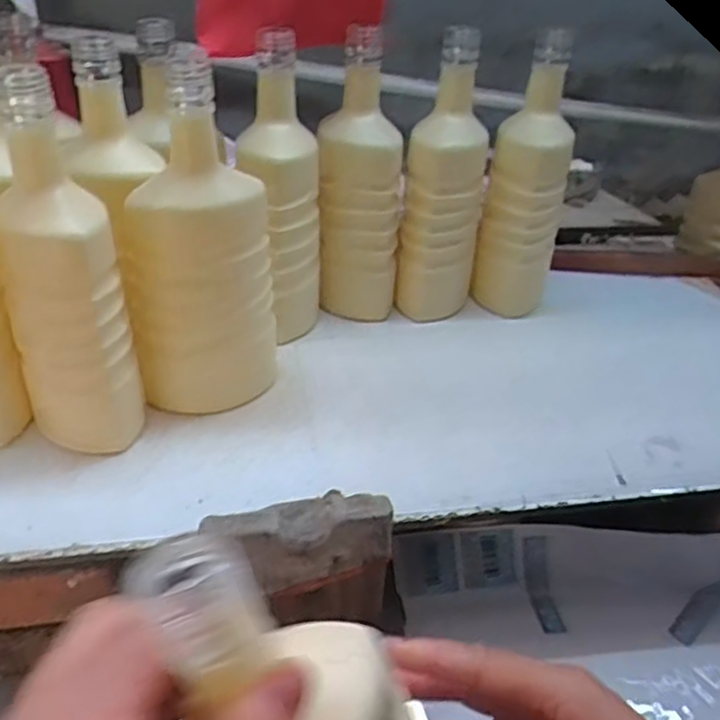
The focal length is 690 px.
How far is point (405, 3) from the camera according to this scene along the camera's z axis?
858 mm

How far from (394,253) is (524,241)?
4.70 inches

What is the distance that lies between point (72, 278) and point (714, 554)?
0.526 m

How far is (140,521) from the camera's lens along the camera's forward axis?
0.459 m

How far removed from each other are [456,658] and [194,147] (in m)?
0.339

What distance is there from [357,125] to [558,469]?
0.325 meters

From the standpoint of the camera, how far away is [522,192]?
23.74 inches

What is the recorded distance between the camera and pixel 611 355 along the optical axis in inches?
24.68

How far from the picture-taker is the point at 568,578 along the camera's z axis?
1.892 ft

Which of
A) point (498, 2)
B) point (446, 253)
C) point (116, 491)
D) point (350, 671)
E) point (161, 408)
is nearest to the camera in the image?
point (350, 671)

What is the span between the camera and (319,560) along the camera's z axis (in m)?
0.445

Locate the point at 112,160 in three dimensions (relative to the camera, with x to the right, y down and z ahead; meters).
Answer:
(-0.178, -0.143, 0.499)

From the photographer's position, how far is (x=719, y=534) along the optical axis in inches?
21.45

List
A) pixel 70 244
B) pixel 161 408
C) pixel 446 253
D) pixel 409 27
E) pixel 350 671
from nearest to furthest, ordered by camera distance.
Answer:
pixel 350 671 < pixel 70 244 < pixel 161 408 < pixel 446 253 < pixel 409 27

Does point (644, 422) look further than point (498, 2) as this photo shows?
No

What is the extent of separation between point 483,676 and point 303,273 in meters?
0.397

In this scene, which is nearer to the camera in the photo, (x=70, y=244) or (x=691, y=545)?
(x=70, y=244)

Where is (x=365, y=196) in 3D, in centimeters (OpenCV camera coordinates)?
(0.5, -14.2, 60.3)

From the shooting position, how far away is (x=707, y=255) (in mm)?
767

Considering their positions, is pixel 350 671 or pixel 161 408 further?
pixel 161 408

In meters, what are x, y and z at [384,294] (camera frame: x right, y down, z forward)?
(0.023, -0.061, 0.649)

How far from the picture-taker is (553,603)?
57.9cm

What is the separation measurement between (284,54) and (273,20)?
0.083ft
